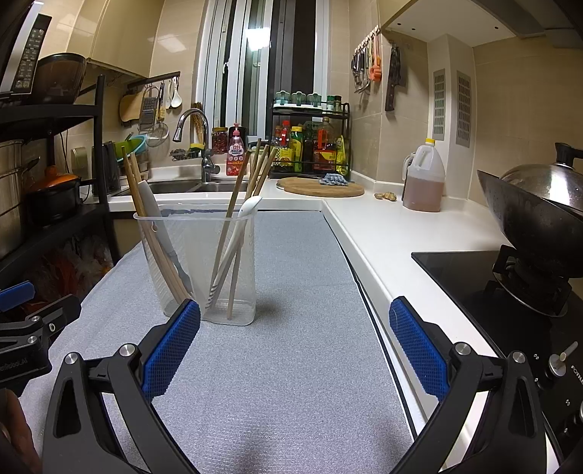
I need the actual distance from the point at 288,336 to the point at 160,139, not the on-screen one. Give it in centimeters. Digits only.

132.2

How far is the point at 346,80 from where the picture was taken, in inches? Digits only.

42.2

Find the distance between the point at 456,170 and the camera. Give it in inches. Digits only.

26.8

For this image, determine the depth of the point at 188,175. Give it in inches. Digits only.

48.4

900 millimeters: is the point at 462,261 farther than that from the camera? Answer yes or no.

no

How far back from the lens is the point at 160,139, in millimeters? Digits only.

1115

